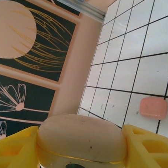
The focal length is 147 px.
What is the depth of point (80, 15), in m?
0.748
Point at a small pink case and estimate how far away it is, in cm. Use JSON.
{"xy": [152, 107], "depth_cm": 29.7}
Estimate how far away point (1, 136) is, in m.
0.630
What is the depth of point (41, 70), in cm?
68.5
